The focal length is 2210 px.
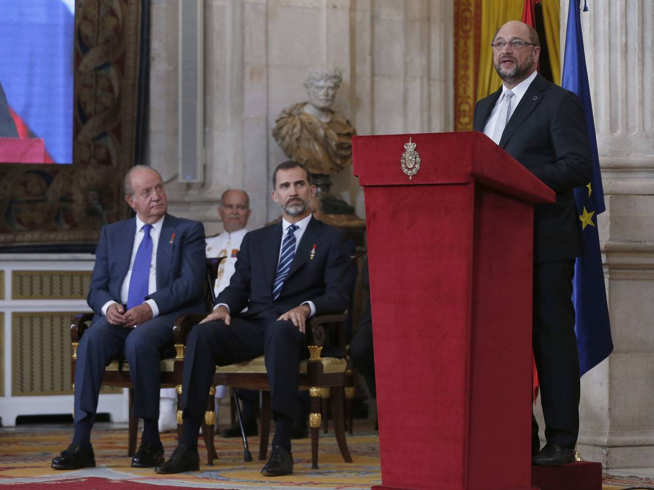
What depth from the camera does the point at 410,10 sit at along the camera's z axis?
632 inches

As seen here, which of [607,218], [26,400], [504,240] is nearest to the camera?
[504,240]

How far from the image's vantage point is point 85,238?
15.0m

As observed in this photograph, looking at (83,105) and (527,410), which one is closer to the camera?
(527,410)

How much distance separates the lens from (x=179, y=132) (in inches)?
586

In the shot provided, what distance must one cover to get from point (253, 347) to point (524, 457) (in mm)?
3990

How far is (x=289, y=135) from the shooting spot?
14642 mm

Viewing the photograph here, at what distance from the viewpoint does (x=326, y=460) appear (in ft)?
34.4

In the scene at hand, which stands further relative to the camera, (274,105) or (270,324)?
(274,105)

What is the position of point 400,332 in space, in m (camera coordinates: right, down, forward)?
(0.19, 0.22, 5.65)

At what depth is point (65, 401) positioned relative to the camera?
1495cm

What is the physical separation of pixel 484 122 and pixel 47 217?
311 inches

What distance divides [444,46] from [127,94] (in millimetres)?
2563

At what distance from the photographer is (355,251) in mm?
13023

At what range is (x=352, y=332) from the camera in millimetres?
14296

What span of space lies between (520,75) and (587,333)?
182 cm

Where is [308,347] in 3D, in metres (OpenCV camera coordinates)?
(-0.08, 0.45, 9.79)

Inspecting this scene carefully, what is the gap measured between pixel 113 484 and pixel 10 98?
281 inches

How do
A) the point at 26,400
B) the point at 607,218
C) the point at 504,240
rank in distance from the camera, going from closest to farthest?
the point at 504,240
the point at 607,218
the point at 26,400

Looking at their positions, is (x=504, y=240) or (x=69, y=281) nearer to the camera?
(x=504, y=240)

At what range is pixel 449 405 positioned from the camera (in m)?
5.51

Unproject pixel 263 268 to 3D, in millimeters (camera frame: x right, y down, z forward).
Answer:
(-300, 109, 10439)

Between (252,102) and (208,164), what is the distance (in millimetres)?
523
